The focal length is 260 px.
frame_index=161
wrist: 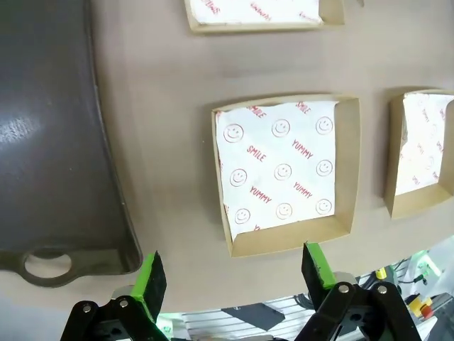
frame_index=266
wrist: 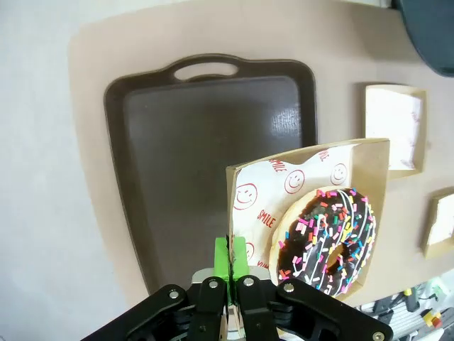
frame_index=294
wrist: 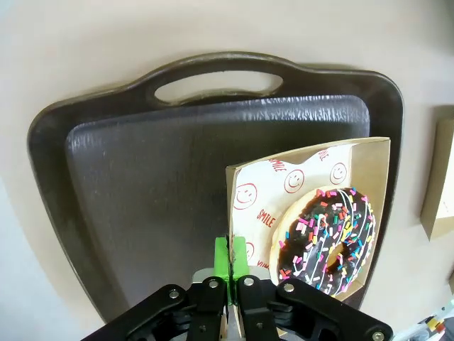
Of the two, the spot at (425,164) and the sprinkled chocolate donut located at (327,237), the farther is the spot at (425,164).
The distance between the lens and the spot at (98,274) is 20.9 centimeters.
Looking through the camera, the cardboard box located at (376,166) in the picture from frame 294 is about 17.5 centimeters away.
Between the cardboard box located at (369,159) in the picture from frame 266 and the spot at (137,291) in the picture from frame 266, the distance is 44.6 centimeters.
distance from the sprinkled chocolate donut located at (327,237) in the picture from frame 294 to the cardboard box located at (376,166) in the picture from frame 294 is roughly 7.0 centimeters
